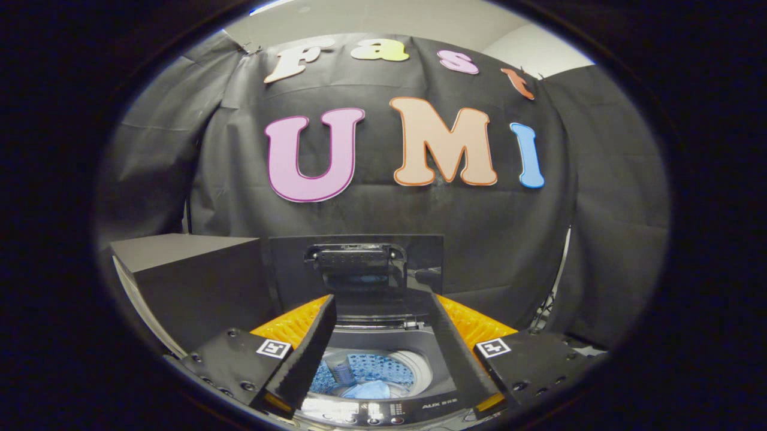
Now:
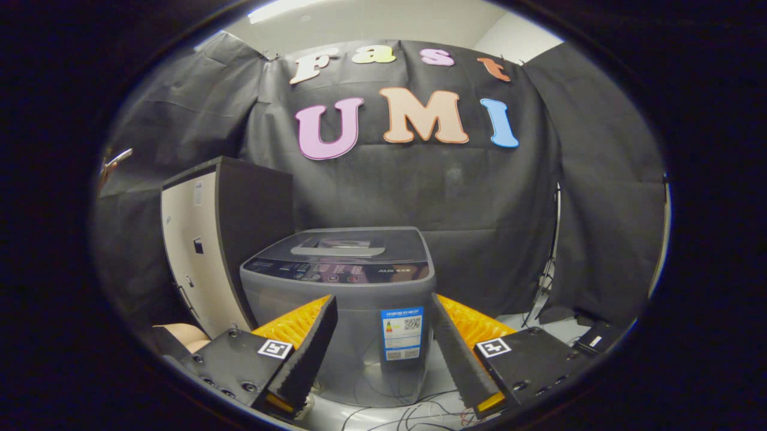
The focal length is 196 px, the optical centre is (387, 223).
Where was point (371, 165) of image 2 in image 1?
[372, 215]
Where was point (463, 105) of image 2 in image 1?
[493, 131]
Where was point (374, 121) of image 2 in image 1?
[378, 147]
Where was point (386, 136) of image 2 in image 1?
[397, 175]
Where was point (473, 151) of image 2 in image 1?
[499, 196]
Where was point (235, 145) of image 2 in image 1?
[187, 172]
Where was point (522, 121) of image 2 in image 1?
[547, 153]
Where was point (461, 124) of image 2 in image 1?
[490, 158]
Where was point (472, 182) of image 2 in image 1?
[495, 236]
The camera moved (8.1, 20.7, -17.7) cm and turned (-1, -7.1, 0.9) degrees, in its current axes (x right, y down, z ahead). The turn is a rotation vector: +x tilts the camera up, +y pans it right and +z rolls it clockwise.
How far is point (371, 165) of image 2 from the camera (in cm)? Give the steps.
In image 1: (372, 215)
Lens distortion: too large to triangulate
Estimated depth ~ 67.3 cm
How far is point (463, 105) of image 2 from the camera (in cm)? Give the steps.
In image 1: (493, 131)
Lens distortion: too large to triangulate
Estimated depth ~ 62.4 cm
